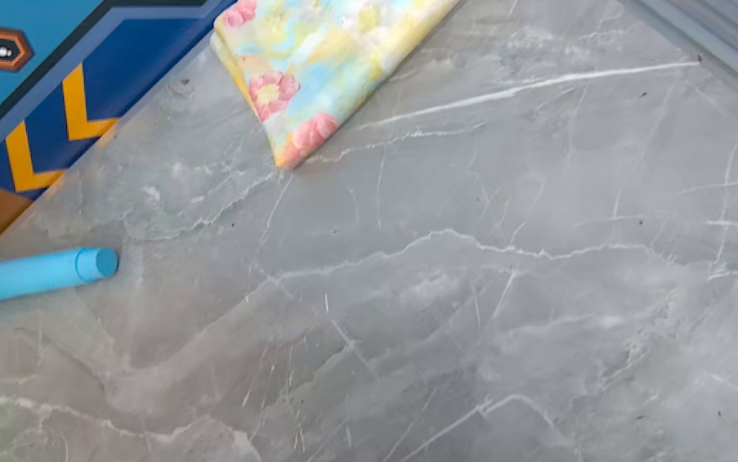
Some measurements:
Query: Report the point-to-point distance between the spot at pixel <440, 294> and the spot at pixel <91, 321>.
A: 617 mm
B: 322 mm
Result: B: 322 mm
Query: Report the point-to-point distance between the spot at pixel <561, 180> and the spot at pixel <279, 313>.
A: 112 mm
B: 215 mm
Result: B: 215 mm
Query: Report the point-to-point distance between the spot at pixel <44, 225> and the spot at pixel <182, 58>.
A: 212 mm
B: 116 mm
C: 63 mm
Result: A: 212 mm
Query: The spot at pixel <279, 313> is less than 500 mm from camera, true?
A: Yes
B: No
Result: A: Yes
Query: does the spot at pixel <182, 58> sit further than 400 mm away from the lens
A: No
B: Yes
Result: B: Yes
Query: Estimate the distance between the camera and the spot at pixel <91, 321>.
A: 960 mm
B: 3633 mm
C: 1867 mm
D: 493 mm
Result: D: 493 mm
